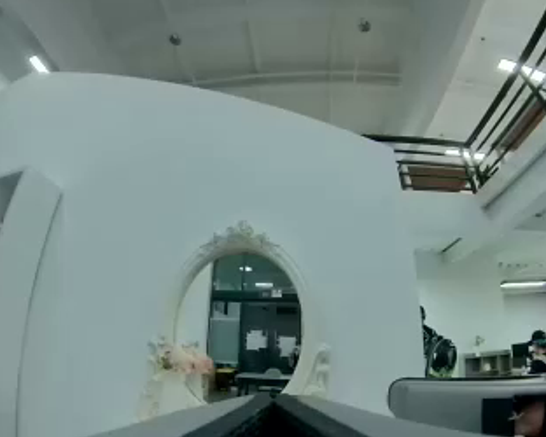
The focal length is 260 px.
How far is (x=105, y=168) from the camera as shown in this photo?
1269mm

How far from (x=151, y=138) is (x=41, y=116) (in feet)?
4.038

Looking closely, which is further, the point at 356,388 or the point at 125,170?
the point at 125,170

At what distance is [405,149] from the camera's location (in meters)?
3.060

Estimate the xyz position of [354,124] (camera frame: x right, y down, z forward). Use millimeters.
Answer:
(1669, -1973, 5351)

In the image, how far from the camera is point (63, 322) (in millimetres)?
897

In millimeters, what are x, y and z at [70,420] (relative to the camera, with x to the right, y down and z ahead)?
(-822, 774, 699)

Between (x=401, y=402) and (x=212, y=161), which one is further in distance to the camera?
(x=212, y=161)

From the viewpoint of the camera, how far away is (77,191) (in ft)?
4.017

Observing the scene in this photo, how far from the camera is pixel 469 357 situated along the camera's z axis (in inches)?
107.89

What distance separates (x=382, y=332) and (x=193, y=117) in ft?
4.370

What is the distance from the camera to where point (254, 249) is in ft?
3.037

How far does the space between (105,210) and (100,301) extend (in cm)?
44.2

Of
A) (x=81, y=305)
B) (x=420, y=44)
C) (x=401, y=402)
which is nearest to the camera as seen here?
(x=401, y=402)

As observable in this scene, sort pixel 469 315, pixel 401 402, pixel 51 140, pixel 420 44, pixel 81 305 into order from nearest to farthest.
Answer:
pixel 401 402 → pixel 81 305 → pixel 51 140 → pixel 469 315 → pixel 420 44

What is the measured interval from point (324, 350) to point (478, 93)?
5.174m

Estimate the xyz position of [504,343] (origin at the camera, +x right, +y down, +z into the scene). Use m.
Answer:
(3.389, 1.660, 2.804)

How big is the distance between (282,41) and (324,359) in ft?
16.020

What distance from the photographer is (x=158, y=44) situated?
4.174m

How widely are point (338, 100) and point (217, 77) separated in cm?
230.9

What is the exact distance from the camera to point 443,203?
2.505 metres

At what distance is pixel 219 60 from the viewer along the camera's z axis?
4509mm

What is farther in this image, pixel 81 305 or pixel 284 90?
pixel 284 90
